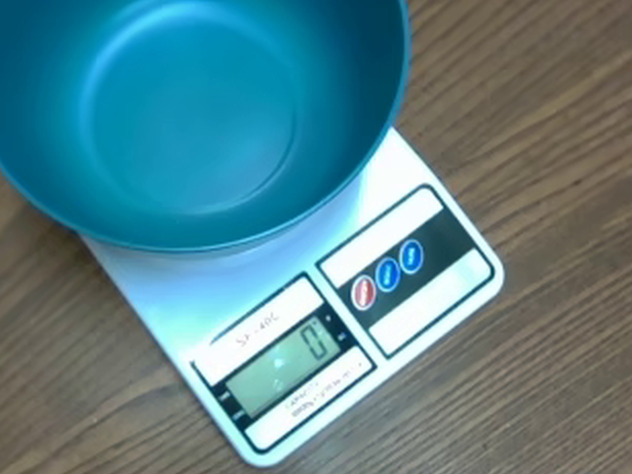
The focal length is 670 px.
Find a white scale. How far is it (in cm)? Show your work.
Location: (290, 321)
Edges: (173, 359), (427, 168)
Size in pixels = √((427 - 173)² + (359 - 168)²) = 318 px
True size ≈ 15.1 cm
Distance = focal length × true size / size in pixels = 670 × 15.1 / 318 = 31.8 cm
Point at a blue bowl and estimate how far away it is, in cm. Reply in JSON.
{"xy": [189, 62], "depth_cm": 31.3}
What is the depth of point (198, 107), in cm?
30.9
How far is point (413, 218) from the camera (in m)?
0.32
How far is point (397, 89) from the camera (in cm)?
23.7
